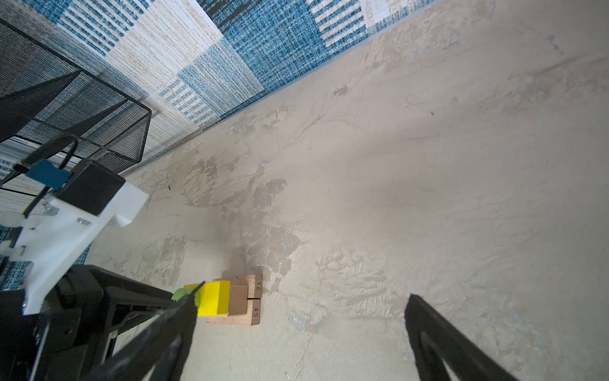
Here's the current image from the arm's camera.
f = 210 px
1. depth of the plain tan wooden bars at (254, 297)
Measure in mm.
roughly 252 mm
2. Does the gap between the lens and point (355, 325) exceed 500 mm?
no
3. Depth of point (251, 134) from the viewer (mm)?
roughly 393 mm
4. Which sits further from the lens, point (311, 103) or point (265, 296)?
point (311, 103)
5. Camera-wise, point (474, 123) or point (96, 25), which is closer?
point (474, 123)
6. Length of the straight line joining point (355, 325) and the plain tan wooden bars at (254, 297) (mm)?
roughly 118 mm
